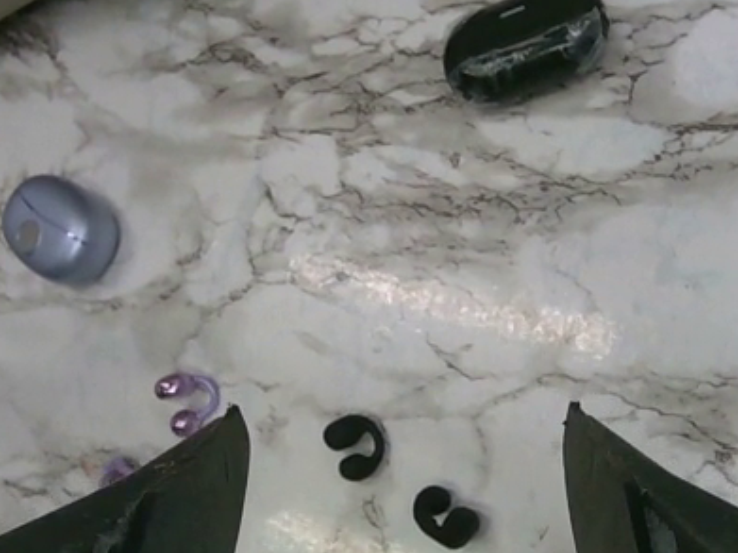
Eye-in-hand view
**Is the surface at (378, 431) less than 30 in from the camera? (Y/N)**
Y

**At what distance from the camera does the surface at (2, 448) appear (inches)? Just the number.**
15.5

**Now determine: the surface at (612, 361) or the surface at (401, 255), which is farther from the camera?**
surface at (401, 255)

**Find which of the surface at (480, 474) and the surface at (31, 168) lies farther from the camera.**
surface at (31, 168)

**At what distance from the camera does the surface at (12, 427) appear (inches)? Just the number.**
15.5

